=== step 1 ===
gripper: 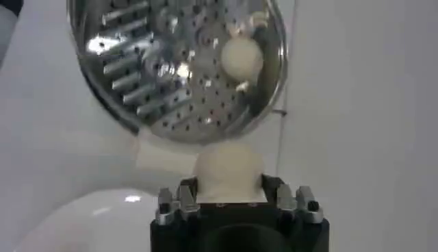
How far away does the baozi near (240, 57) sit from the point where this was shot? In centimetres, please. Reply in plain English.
Maybe 35.5 cm.
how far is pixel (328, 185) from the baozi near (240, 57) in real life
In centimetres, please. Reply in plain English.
Best guess: 30.6 cm.
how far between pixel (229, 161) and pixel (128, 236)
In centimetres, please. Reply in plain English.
34.2 cm
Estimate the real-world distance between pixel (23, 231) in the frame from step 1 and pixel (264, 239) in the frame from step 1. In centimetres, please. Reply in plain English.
Looks like 44.2 cm.
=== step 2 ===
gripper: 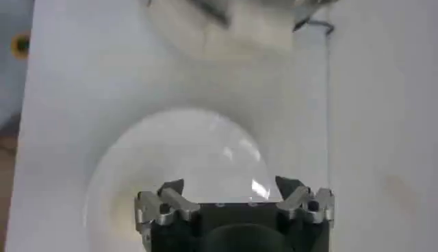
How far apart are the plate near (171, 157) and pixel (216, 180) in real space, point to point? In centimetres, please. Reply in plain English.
About 9.3 cm apart.
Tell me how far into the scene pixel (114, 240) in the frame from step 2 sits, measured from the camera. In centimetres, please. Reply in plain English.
Estimated at 33.1 cm.
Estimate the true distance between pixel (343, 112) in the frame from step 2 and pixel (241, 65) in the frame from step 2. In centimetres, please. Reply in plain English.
About 26.4 cm apart.
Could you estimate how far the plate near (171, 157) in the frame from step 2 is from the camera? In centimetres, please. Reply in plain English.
About 37.3 cm from the camera.
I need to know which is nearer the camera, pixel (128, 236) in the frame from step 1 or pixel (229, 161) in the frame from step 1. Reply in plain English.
It looks like pixel (229, 161) in the frame from step 1 is nearer.
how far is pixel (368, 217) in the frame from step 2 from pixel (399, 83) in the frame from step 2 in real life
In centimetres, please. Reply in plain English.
I get 26.6 cm.
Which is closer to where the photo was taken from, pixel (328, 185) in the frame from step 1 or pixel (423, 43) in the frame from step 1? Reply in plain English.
The nearer one is pixel (423, 43) in the frame from step 1.
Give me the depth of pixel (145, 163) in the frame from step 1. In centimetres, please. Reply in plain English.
That's 26.8 cm.
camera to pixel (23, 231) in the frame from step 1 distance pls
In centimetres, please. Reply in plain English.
I'd say 36.0 cm.
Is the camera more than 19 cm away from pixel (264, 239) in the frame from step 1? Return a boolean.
false
